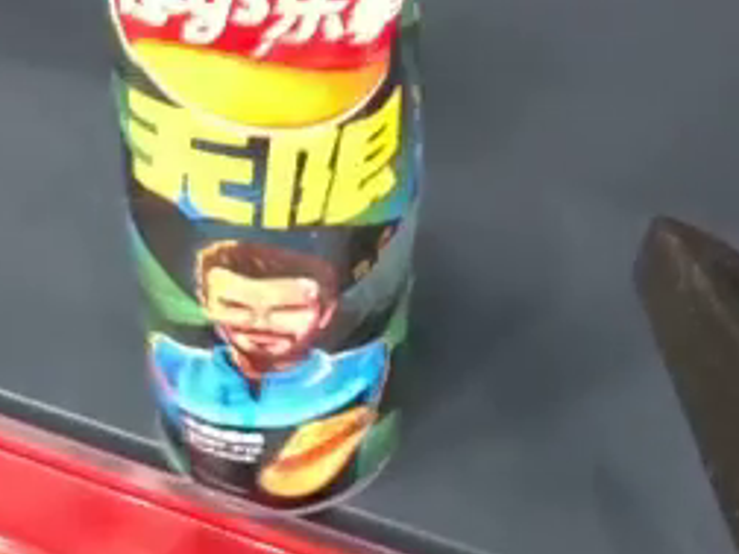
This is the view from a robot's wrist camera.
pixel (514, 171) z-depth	344 mm.
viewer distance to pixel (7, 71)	359 mm.
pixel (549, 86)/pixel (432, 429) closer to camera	Pixel (432, 429).
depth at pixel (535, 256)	319 mm.
